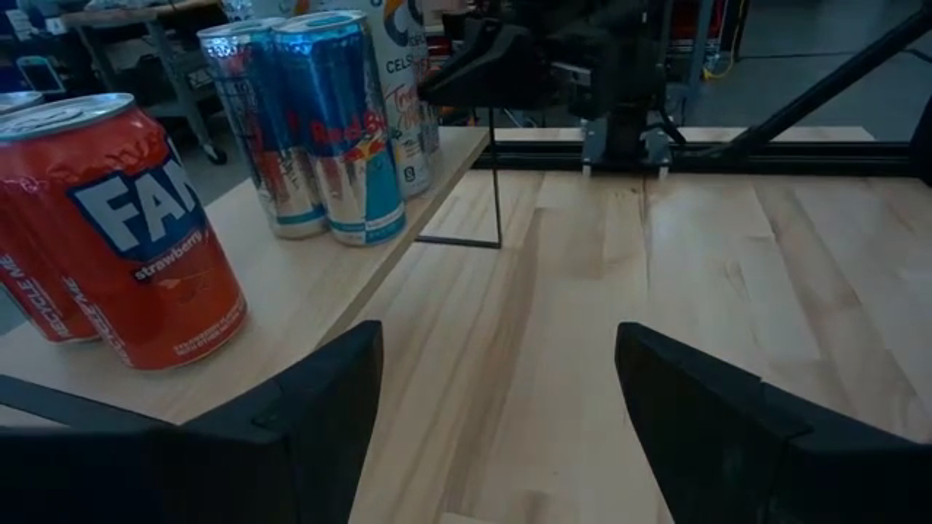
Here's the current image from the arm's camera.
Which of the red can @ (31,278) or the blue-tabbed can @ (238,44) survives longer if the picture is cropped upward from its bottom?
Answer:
the blue-tabbed can
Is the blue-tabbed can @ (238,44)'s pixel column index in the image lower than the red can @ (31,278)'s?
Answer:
no
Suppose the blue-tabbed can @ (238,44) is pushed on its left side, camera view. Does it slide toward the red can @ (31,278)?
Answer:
no
